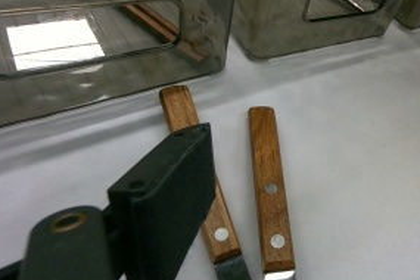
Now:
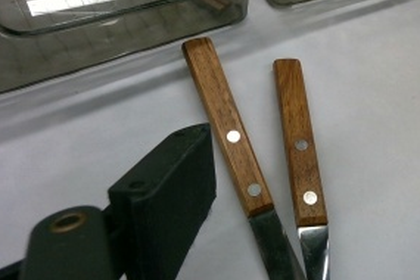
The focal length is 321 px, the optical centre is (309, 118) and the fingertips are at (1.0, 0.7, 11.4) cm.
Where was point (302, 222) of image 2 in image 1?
[268, 267]
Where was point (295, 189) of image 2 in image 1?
[263, 233]
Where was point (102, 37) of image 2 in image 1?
[80, 83]
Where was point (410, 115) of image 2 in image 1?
[382, 162]
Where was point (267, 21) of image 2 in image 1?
[244, 72]
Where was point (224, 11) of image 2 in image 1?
[203, 62]
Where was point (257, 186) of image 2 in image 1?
[224, 230]
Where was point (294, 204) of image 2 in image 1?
[261, 249]
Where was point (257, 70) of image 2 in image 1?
[231, 117]
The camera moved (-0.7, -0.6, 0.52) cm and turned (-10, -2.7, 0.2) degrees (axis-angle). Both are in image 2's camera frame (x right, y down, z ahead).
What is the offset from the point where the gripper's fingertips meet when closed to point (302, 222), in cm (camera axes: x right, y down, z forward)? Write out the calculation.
In image 1: (268, 267)
Lens distortion: small
Without the rotation = (268, 267) rotated by (10, 2.7, -0.2) degrees = (286, 203)
Disparity in y = 203 - 222 = -19 px
Pixels from centre = 203 - 118 = 85 px
Depth = (focal length * move down - pixels from centre * move ahead) / disparity = (321 * (-0.6) - 85 * 0.52) / (-19) = (-192.6 - 44.2) / (-19) = -236.8 / (-19) = 12.5 cm
Right of the camera = (x - centre x) * depth / focal length = (302 - 309) * 12.5 / 321 = -0.3 cm
Down from the camera = (y - centre y) * depth / focal length = (222 - 118) * 12.5 / 321 = 4.0 cm
From the fingertips = (right, down, depth) - fingertips = (-0.3, 4.0, 12.5) - (1.0, 0.7, 11.4) = (-1.3, 3.3, 1.1) cm
Would closing now pinch that exact spot? no
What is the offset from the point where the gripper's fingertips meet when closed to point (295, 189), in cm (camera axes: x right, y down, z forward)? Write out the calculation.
In image 1: (263, 233)
Lens distortion: small
Without the rotation = (263, 233) rotated by (10, 2.7, -0.2) degrees = (280, 173)
Disparity in y = 173 - 189 = -16 px
Pixels from centre = 173 - 118 = 55 px
Depth = (focal length * move down - pixels from centre * move ahead) / disparity = (321 * (-0.6) - 55 * 0.52) / (-16) = (-192.6 - 28.6) / (-16) = -221.2 / (-16) = 13.8 cm
Right of the camera = (x - centre x) * depth / focal length = (295 - 309) * 13.8 / 321 = -0.6 cm
Down from the camera = (y - centre y) * depth / focal length = (189 - 118) * 13.8 / 321 = 3.1 cm
From the fingertips = (right, down, depth) - fingertips = (-0.6, 3.1, 13.8) - (1.0, 0.7, 11.4) = (-1.6, 2.4, 2.4) cm
Would closing now pinch that exact spot? no
